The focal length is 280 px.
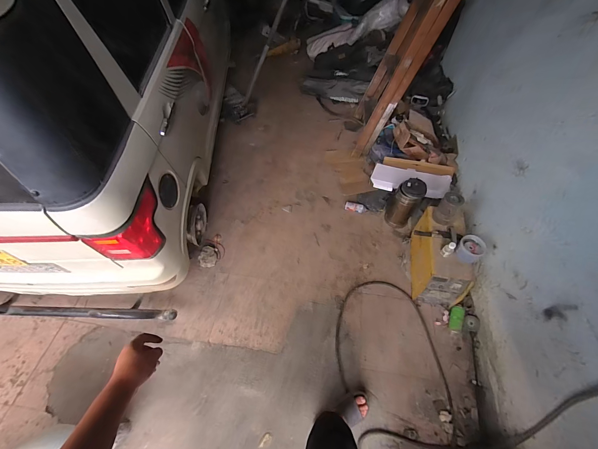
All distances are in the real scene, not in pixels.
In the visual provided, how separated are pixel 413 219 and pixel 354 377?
1.073 m

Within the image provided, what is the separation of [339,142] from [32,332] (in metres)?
2.375

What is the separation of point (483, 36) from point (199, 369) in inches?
112.13

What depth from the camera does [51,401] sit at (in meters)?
1.282

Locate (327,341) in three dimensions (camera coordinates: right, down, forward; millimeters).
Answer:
(149, 609, 1445)

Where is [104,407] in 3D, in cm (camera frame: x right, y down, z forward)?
(-31.4, 29.4, 44.6)

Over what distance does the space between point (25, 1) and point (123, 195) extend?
49.8 centimetres

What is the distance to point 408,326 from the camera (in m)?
1.488

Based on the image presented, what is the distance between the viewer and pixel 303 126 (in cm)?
254.5

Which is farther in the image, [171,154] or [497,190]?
[497,190]

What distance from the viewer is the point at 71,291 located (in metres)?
1.403

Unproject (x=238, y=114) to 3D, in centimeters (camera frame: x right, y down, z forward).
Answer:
(-51.7, -93.6, 236.0)

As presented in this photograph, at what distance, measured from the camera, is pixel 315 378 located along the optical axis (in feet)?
4.416

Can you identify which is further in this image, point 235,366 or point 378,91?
point 378,91

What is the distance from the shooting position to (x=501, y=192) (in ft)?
4.876

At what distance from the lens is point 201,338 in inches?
57.23

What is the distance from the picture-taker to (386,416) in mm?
1267

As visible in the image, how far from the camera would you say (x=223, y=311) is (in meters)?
1.534

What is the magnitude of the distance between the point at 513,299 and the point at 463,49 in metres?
2.052

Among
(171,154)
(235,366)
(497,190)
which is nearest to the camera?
(171,154)

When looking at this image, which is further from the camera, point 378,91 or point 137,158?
point 378,91

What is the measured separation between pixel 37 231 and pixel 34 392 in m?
0.793

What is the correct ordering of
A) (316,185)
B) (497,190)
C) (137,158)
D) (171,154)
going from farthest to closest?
1. (316,185)
2. (497,190)
3. (171,154)
4. (137,158)
